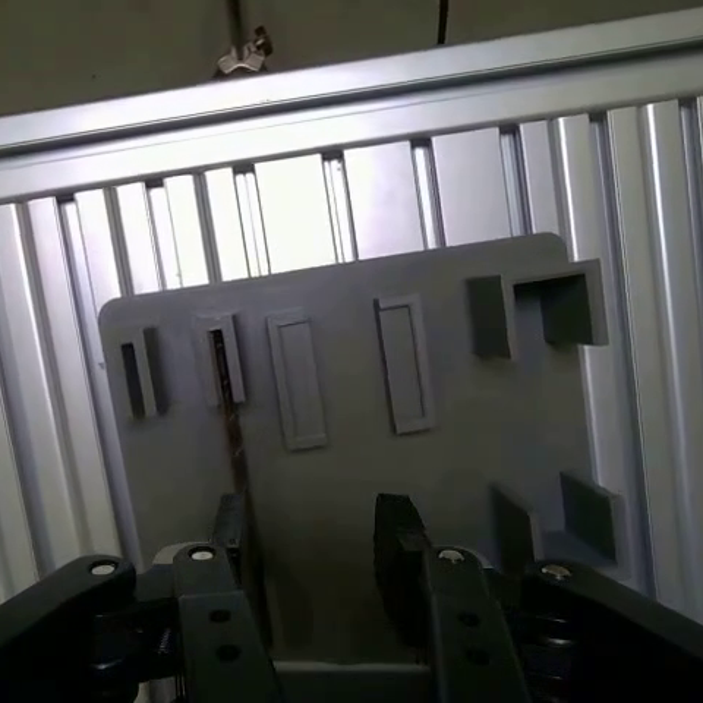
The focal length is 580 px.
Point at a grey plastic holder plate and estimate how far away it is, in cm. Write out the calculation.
Location: (418, 374)
Endpoints: (132, 499), (585, 428)
Apparent size = √((585 − 132)² + (499 − 428)²) = 459 px
True size ≈ 20.5 cm
Distance = focal length × true size ÷ apparent size = 580 × 20.5 ÷ 459 = 25.9 cm
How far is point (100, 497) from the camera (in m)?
0.264
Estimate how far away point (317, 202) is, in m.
0.254
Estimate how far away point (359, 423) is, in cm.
25.4
